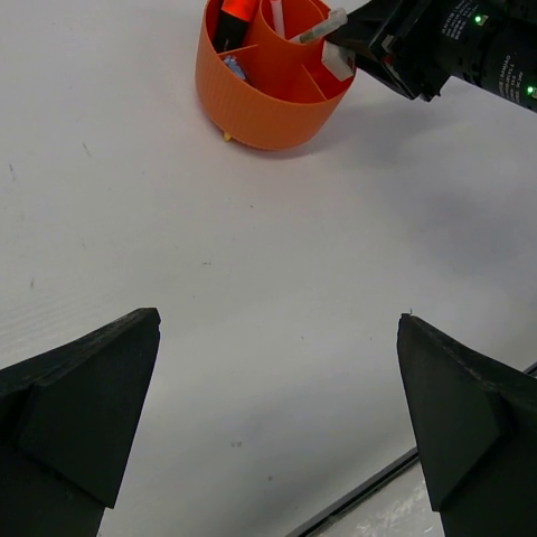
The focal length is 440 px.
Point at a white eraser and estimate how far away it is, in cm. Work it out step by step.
Position in the image: (339, 60)
Edge pixels: (322, 57), (354, 69)
Span in pixels = sqrt((354 - 322)**2 + (69 - 57)**2) = 34 px
Actual span ~ 3.0 cm
Depth = focal length * actual span / span in pixels = 440 * 3.0 / 34 = 38.8 cm
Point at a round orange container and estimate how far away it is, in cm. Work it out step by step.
Position in the image: (276, 111)
Edge pixels: (196, 74), (330, 74)
Span in pixels = 330 - 196 = 134 px
Actual span ~ 12.7 cm
Depth = focal length * actual span / span in pixels = 440 * 12.7 / 134 = 41.7 cm
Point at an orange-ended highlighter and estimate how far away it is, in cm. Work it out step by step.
Position in the image: (227, 30)
Edge pixels: (218, 21), (247, 28)
Span in pixels = sqrt((247 - 218)**2 + (28 - 21)**2) = 30 px
Actual span ~ 2.7 cm
Depth = focal length * actual span / span in pixels = 440 * 2.7 / 30 = 39.6 cm
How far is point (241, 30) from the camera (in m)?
0.395
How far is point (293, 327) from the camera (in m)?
0.415
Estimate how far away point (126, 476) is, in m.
0.331
